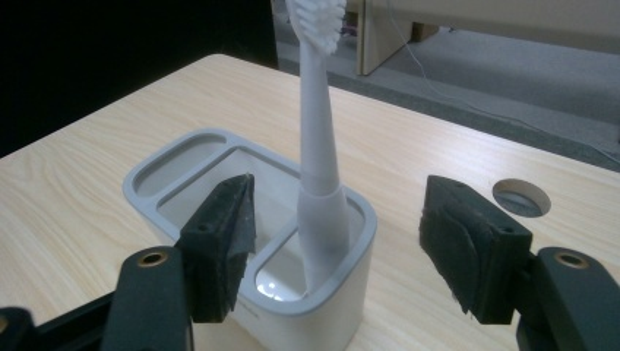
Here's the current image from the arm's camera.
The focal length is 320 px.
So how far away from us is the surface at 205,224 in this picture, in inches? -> Estimated at 2.8 inches.
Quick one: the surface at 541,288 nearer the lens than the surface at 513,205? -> yes
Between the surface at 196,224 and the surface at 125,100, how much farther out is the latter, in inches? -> Around 16.5 inches, I think.
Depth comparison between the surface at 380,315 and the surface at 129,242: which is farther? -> I think the surface at 129,242.
